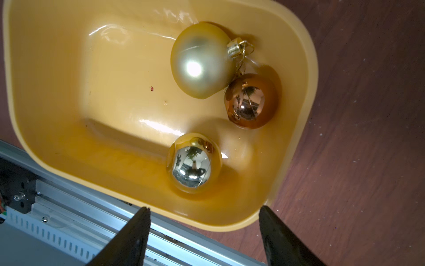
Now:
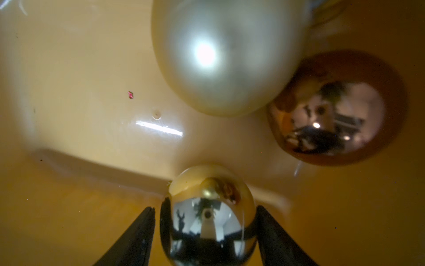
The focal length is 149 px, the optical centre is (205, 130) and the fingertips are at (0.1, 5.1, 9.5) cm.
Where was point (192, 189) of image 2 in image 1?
[186, 142]
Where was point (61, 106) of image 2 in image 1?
[107, 92]
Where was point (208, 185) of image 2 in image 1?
[194, 140]
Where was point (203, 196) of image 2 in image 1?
[191, 145]
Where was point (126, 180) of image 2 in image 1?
[140, 144]
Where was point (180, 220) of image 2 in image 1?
[178, 158]
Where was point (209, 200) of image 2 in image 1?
[195, 147]
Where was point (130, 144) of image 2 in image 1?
[147, 120]
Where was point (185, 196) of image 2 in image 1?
[182, 146]
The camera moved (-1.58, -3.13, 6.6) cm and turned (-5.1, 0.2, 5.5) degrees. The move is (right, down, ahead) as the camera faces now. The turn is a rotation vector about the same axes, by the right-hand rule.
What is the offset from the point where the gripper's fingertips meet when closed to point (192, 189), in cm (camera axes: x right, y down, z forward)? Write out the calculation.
Same point in image 1: (186, 142)
Lens distortion: small
With the camera's turn undone = (186, 142) rotated by (5.1, -0.2, -5.5) degrees = (186, 131)
Shift in y = 131 - 189 = -58 px
Pixels from centre = 131 - 130 = 1 px
Depth = (focal length * move down - pixels from centre * move ahead) / shift = (149 * (-3.13) - 1 * 6.6) / (-58) = (-466.37 - 6.6) / (-58) = -472.97 / (-58) = 8.2 cm
Right of the camera: about -0.7 cm
Down from the camera: about 3.0 cm
From the fingertips = (right, down, depth) - fingertips = (-0.7, 3.0, 8.2) - (0.1, 5.1, 9.5) = (-0.8, -2.1, -1.3) cm
Between the fingers? no
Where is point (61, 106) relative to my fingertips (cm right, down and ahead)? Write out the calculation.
Same point in image 1: (107, 92)
Lens distortion: small
With the camera's turn undone = (107, 92) rotated by (5.1, -0.2, -5.5) degrees = (100, 87)
Shift in x = 100 - 61 = 39 px
Pixels from centre = 100 - 205 = -105 px
Depth = (focal length * move right - pixels from centre * move ahead) / shift = (149 * (-1.58) - (-105) * 6.6) / 39 = (-235.42 - (-693)) / 39 = 457.58 / 39 = 11.7 cm
Right of the camera = (x - centre x) * depth / focal length = (61 - 205) * 11.7 / 149 = -11.3 cm
Down from the camera = (y - centre y) * depth / focal length = (106 - 130) * 11.7 / 149 = -1.9 cm
From the fingertips = (right, down, depth) - fingertips = (-11.3, -1.9, 11.7) - (0.1, 5.1, 9.5) = (-11.4, -7.0, 2.2) cm
Between the fingers? no
